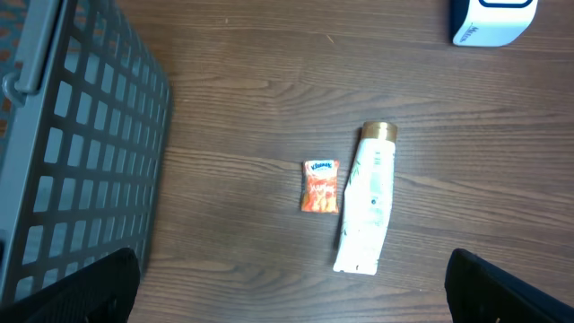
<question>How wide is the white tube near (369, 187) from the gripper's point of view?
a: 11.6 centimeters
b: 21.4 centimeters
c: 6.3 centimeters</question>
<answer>c</answer>
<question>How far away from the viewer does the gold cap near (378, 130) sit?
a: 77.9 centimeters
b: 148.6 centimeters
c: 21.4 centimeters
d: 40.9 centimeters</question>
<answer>d</answer>
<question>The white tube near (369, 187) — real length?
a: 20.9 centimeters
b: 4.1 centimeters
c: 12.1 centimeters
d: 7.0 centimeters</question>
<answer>a</answer>
